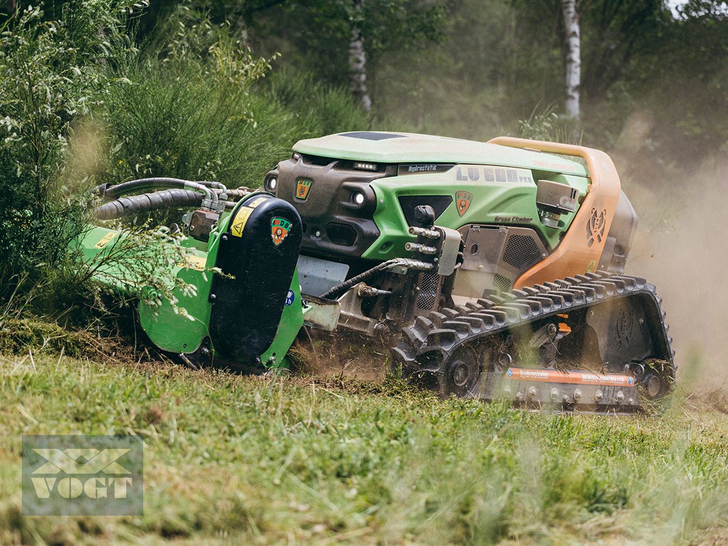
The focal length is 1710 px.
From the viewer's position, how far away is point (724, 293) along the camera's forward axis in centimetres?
2159

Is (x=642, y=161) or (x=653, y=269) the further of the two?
(x=642, y=161)

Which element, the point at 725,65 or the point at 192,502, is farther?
the point at 725,65

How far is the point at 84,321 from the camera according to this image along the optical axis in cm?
1055

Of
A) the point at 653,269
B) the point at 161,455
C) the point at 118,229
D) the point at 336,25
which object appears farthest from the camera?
the point at 336,25

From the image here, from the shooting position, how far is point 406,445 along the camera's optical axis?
7.66 metres

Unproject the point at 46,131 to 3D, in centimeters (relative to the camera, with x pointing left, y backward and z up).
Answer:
(197, -1063, 88)

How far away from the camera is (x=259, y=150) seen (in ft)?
60.6

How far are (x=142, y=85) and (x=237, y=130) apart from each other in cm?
189

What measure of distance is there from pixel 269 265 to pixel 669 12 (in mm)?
36543

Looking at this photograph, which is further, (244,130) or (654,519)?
(244,130)

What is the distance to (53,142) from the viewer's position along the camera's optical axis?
10.7 meters

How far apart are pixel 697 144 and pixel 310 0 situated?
48.0ft

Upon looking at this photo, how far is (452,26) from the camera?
247ft

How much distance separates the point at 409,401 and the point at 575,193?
361cm

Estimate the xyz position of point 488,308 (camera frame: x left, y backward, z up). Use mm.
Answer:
(-849, -11648, -242)

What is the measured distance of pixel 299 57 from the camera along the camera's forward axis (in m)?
39.0

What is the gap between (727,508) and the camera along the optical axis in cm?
795

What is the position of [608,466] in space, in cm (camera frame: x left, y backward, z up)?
(-118, -823, -93)

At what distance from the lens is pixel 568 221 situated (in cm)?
1342

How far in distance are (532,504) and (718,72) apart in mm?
37936

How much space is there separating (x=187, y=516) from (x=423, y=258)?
18.8ft

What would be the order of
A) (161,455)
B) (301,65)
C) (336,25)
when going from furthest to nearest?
(301,65) → (336,25) → (161,455)
